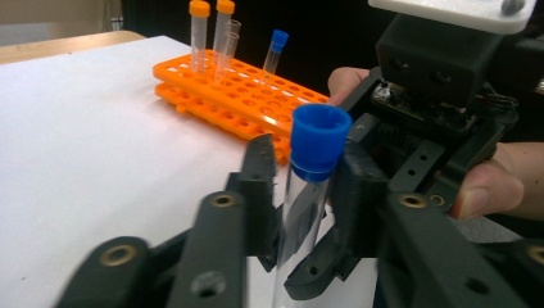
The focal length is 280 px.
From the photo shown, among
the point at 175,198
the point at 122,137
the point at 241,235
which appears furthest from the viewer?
the point at 122,137

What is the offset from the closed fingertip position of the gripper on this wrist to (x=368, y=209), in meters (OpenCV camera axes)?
(0.016, 0.013, -0.037)

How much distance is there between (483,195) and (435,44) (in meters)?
0.065

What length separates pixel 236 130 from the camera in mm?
327

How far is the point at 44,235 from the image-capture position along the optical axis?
19.7cm

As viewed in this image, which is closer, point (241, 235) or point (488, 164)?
point (241, 235)

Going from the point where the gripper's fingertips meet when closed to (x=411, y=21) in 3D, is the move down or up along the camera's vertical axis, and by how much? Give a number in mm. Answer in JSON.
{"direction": "up", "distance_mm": 60}

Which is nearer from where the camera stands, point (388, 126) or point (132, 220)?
point (388, 126)

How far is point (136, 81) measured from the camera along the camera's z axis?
1.303 ft

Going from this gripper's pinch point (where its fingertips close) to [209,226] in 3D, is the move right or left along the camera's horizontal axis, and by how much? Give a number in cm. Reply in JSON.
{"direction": "left", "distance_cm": 2.4}

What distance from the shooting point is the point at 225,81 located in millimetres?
355

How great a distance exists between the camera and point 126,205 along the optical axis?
23.3cm

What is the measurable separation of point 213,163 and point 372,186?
0.245m

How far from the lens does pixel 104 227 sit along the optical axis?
21.2cm

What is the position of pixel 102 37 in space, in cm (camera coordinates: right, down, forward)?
(-33.1, -22.7, 54.0)

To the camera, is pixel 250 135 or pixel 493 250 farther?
pixel 250 135

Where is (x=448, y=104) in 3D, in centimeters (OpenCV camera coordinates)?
(8.3, -2.3, 13.0)

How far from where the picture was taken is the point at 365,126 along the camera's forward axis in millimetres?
145

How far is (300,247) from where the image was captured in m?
0.104

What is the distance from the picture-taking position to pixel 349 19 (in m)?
0.907

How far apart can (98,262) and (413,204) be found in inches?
2.84

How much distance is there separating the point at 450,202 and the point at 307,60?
1015mm

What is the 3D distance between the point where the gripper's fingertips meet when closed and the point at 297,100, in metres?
0.254

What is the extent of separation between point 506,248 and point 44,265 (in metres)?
0.241

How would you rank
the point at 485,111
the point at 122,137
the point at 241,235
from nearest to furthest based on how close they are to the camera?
the point at 241,235 → the point at 485,111 → the point at 122,137

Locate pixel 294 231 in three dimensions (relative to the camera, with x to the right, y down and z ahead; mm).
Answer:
(8, 28, 101)

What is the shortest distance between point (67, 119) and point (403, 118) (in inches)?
12.97
